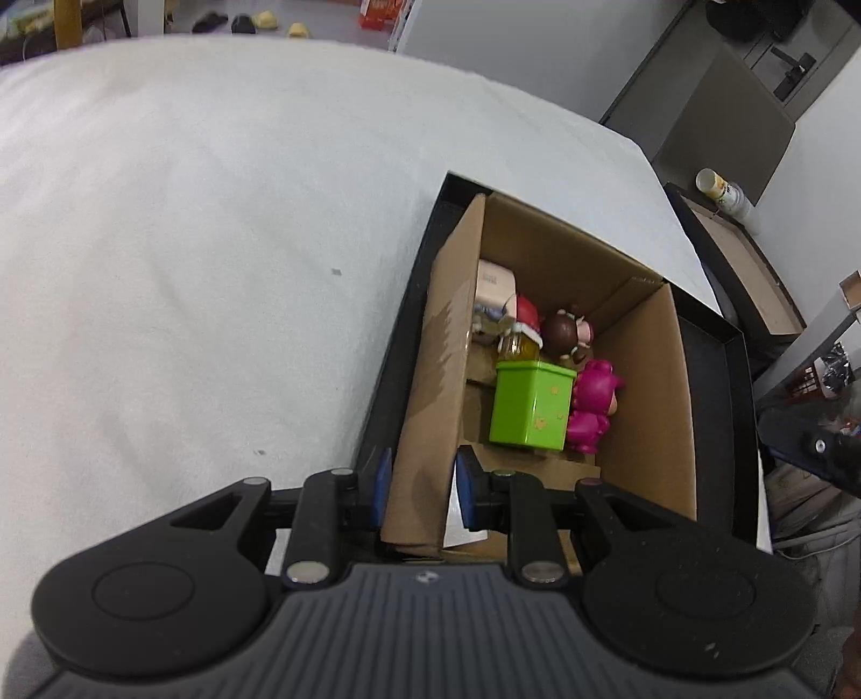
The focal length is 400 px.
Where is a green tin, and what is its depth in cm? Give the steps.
Position in the image: (530, 404)
Opposite edges: (526, 447), (537, 360)
Apparent size = √((537 − 526)² + (447 − 360)²) = 88 px
Physical size ≈ 4.9 cm
Distance from the camera = focal length × physical size ÷ apparent size = 400 × 4.9 ÷ 88 = 22.3 cm
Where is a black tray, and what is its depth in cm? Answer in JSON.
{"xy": [716, 387], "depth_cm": 36.8}
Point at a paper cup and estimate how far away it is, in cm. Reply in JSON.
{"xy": [716, 188], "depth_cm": 64.6}
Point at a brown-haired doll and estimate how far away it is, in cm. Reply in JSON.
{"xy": [563, 330], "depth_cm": 27.4}
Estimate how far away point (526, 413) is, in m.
0.218
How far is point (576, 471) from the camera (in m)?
0.250
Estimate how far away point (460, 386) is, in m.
0.157
